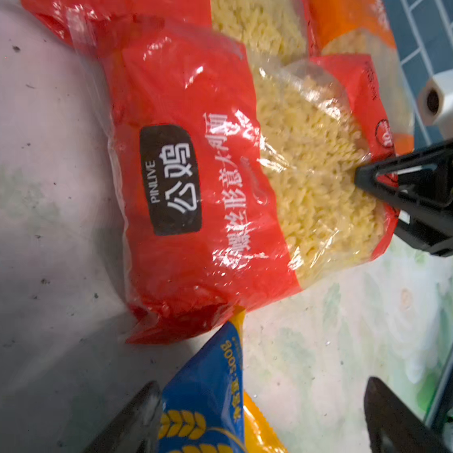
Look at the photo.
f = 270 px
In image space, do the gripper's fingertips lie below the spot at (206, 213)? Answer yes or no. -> Yes.
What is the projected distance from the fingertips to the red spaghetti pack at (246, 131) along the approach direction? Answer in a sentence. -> Along the tool axis, the red spaghetti pack at (246, 131) sits beyond the tool tip by 105 millimetres.
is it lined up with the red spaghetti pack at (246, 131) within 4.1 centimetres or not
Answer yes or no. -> no
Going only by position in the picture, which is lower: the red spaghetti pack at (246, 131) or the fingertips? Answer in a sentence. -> The fingertips are lower in the picture.
